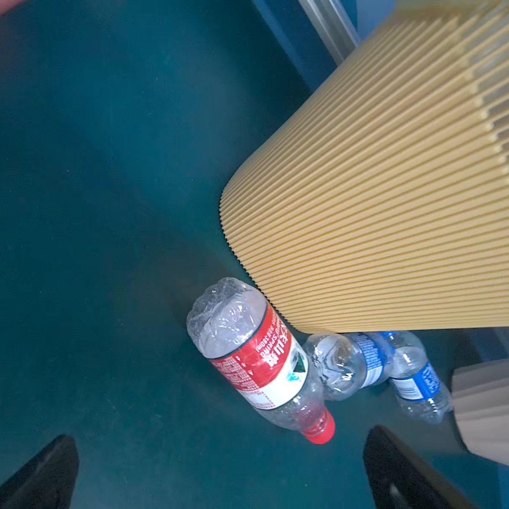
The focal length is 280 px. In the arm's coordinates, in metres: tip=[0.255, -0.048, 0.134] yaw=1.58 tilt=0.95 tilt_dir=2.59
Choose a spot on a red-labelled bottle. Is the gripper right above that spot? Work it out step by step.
Red-labelled bottle: pixel (259, 362)
Going straight down, the gripper lands at: (100, 410)
Gap right in the picture ≈ 0.085 m
Gap up in the picture ≈ 0.028 m
Picture right, in the arm's axes = (cos(yaw), sin(yaw)) = (cos(1.58), sin(1.58)) = (-0.009, 1.000)
Picture up, in the arm's axes = (-sin(yaw), cos(yaw)) = (-1.000, -0.009)
Move = gap right × picture right + gap up × picture up = 0.085 × (-0.009, 1.000) + 0.028 × (-1.000, -0.009) = (-0.029, 0.085) m
New position = tip + move = (0.255, -0.048) + (-0.029, 0.085) = (0.226, 0.037) m
Distance to move = √((-0.029)² + 0.085²) = 0.090 m
Lined up (within 0.02 m)? 0.090 ≥ 0.02, so no
